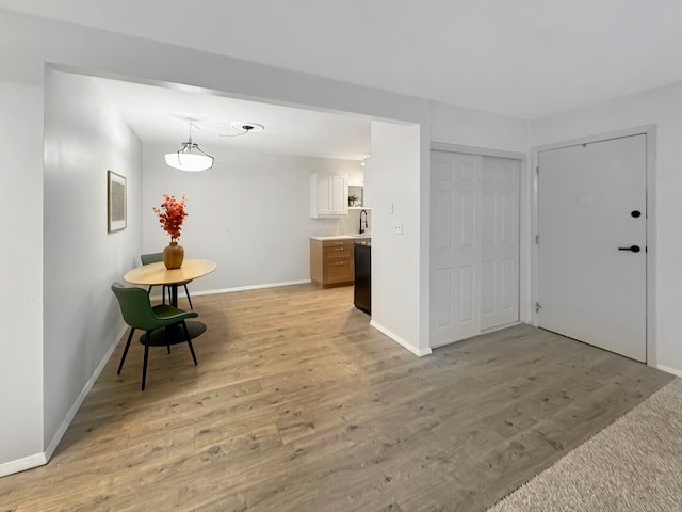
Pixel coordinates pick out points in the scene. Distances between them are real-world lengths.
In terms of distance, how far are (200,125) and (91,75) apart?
2.08 meters

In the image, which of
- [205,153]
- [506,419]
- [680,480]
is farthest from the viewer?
[205,153]

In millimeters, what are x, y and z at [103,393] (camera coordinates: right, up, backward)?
(-1762, -1018, -2330)

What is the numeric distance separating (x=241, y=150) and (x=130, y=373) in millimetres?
3936

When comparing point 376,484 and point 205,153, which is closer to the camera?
point 376,484

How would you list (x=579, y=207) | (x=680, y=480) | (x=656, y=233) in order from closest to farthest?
1. (x=680, y=480)
2. (x=656, y=233)
3. (x=579, y=207)

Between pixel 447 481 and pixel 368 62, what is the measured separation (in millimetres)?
2556

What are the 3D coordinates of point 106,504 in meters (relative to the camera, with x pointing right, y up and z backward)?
(-1.08, -1.14, -1.44)

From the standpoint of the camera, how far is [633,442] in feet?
5.94

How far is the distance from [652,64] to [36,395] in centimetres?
438

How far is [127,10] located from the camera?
1.61 m

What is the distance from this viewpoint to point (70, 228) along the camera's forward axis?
205cm

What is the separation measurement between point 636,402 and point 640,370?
651mm

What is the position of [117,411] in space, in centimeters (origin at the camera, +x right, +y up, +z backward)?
(-152, -105, -213)

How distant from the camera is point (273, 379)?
101 inches

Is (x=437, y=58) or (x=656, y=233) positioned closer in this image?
(x=437, y=58)

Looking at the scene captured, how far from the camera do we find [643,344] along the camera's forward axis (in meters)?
2.78

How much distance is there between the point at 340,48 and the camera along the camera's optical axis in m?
1.98

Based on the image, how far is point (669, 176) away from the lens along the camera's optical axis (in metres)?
2.56

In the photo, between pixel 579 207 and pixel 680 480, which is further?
pixel 579 207

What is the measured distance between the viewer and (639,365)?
2.74 m

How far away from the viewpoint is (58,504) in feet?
4.73

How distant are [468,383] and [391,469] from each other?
1131 millimetres
